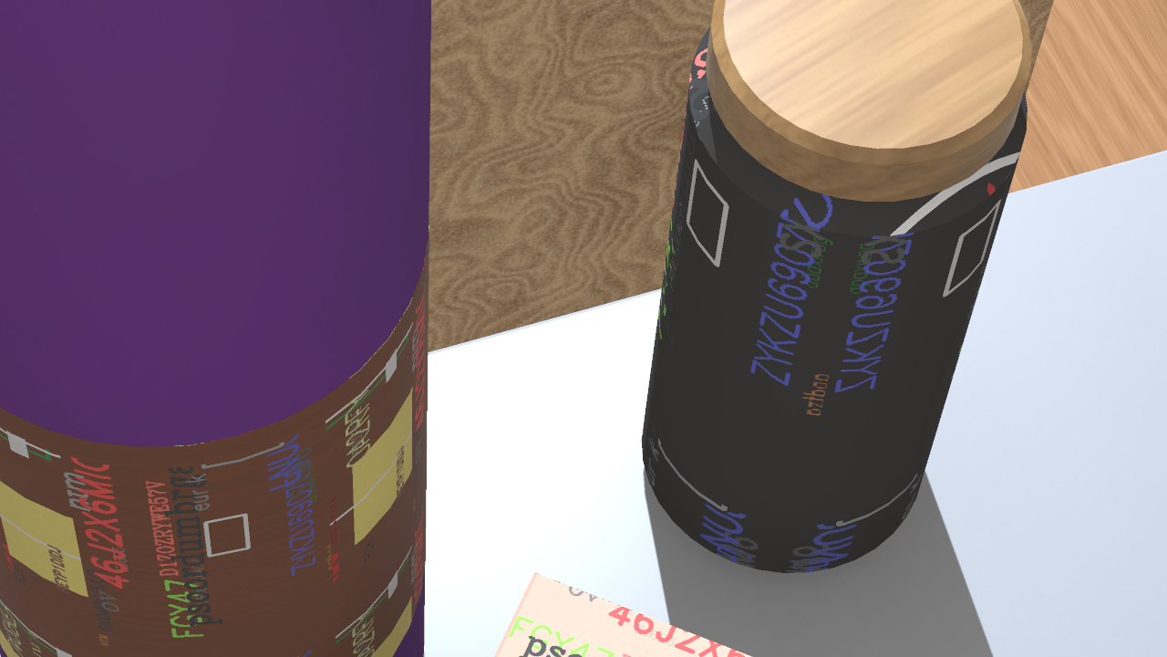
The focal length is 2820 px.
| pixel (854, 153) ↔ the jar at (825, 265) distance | 1 inch |
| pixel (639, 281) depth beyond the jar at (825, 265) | 33 inches |
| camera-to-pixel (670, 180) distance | 51 inches |
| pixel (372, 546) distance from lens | 20 inches |
